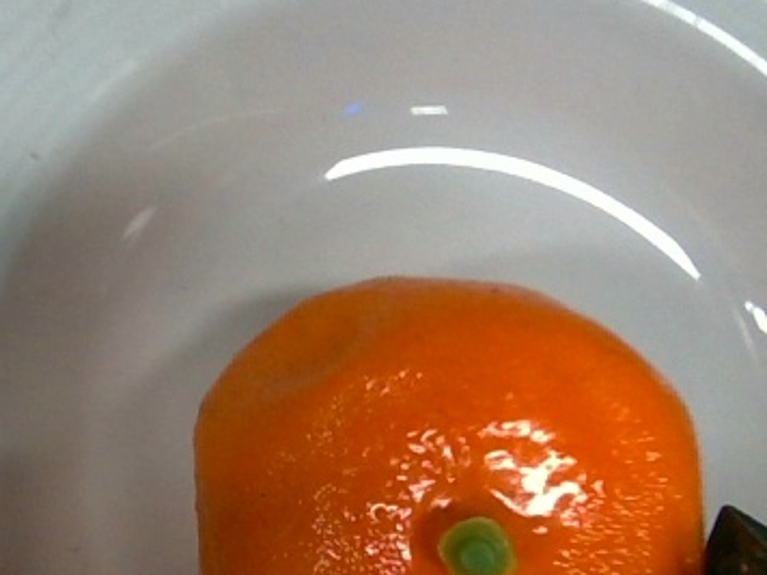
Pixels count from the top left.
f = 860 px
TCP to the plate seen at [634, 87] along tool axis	8.3 centimeters
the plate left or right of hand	right
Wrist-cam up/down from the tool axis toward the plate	up
